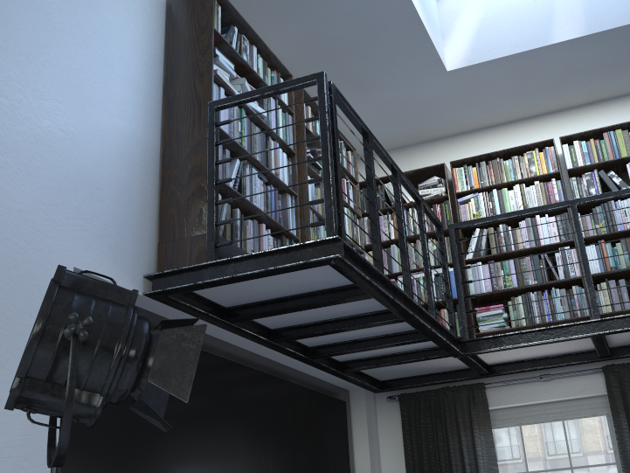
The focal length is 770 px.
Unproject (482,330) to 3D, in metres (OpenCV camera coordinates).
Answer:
(1.25, 0.70, 5.81)

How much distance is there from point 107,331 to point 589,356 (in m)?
4.48

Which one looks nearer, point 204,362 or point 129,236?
point 129,236

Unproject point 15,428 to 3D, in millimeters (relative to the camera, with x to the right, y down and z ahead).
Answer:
(-1003, 640, 2723)

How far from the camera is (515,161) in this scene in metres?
6.13

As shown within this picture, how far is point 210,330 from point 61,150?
1387 millimetres

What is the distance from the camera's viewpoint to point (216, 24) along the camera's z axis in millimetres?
4185

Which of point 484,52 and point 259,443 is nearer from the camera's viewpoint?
point 259,443

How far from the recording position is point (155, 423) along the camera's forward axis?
7.13 ft

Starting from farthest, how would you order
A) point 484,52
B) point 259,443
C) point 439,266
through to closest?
point 439,266, point 484,52, point 259,443

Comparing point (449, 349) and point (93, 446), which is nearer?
point (93, 446)

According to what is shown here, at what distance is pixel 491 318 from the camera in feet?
19.1

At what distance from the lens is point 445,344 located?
4840mm

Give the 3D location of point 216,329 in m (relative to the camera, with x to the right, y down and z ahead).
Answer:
(-0.51, 0.48, 4.15)

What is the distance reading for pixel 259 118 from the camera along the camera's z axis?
14.4 feet

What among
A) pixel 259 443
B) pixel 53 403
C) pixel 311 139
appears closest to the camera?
pixel 53 403

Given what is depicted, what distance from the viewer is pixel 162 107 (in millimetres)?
3992

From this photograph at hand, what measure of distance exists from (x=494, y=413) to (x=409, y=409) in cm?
65

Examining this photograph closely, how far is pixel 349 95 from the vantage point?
19.7 feet

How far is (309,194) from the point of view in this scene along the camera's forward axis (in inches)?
195

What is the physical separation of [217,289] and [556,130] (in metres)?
3.75

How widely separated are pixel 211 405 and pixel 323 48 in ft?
8.52

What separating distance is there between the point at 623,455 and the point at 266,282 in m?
3.14
